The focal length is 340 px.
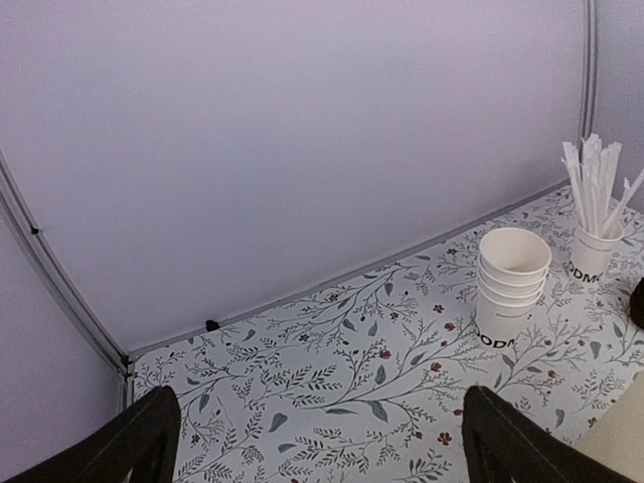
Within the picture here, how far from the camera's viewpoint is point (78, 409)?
371 millimetres

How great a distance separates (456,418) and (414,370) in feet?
0.30

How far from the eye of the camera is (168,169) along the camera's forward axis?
437 mm

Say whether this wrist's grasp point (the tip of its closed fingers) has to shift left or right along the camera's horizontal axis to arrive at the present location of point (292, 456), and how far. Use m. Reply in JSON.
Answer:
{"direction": "left", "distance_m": 0.033}

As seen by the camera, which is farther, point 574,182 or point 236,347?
point 236,347

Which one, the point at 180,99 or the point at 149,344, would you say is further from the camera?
the point at 149,344

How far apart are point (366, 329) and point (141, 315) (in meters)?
0.38

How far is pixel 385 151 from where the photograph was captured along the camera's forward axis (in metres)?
0.54

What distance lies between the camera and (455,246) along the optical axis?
0.62m

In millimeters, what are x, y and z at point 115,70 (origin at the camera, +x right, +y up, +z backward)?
(-259, 211, -348)

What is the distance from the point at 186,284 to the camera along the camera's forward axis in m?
0.53

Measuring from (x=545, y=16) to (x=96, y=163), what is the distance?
2.846 ft

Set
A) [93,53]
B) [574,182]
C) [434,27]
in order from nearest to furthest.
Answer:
[93,53] < [574,182] < [434,27]

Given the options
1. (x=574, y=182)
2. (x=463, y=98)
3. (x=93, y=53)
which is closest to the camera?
(x=93, y=53)

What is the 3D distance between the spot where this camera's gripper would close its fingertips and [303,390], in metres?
0.37

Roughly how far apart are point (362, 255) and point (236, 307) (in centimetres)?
24.8

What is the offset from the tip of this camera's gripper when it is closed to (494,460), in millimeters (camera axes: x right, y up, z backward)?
(49, -11, 19)

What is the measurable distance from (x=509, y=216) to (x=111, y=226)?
0.75 metres

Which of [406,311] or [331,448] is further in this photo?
[406,311]

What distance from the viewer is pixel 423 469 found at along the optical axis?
0.31 metres

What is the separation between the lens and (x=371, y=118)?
0.51m

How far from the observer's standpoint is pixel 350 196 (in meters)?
0.56

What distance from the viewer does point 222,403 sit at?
0.43 m

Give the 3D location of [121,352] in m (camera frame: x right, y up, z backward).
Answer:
(-0.368, -0.215, -0.542)

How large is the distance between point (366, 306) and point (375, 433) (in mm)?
217

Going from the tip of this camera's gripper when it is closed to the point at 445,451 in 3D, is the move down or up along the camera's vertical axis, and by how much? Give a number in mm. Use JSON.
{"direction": "down", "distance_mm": 194}

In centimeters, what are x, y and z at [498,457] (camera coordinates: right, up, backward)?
(4.8, -5.9, -7.0)
